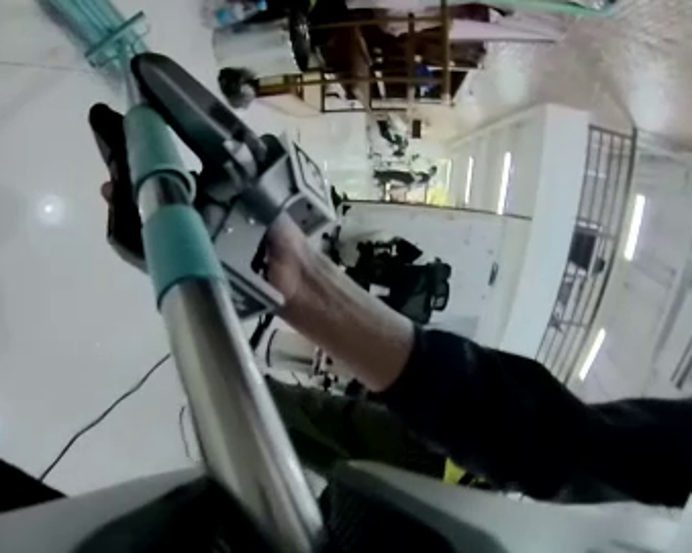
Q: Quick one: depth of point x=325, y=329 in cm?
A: In this image, the depth of point x=325, y=329 is roughly 25.9 centimetres.
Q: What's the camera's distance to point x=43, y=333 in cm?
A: In this image, the depth of point x=43, y=333 is roughly 40.1 centimetres.
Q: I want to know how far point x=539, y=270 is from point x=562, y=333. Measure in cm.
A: Measured in 3D, the distance from point x=539, y=270 to point x=562, y=333 is 118.8 centimetres.
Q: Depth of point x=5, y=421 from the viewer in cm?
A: The camera sees point x=5, y=421 at a depth of 29.9 centimetres.
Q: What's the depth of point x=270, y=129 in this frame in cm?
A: Point x=270, y=129 appears at a camera distance of 141.7 centimetres.
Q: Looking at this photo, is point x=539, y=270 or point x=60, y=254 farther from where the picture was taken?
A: Looking at point x=539, y=270 and point x=60, y=254, the one further back is point x=539, y=270.
